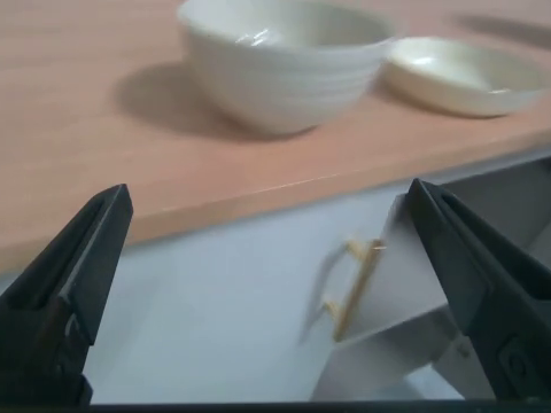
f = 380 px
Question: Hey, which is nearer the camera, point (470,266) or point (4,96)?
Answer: point (470,266)

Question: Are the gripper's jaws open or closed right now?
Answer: The gripper is open.

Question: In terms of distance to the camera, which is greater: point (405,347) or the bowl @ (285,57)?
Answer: point (405,347)

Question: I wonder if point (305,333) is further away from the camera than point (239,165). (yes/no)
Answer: yes

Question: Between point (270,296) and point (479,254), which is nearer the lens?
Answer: point (479,254)

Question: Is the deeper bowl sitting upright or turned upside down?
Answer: Sitting upright

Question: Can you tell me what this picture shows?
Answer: A robot gripper's view of a light wooden countertop holding a white bowl and a shallow cream dish, above a white cabinet front with a gold-coloured handle.

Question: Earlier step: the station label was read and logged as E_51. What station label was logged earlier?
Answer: E_51

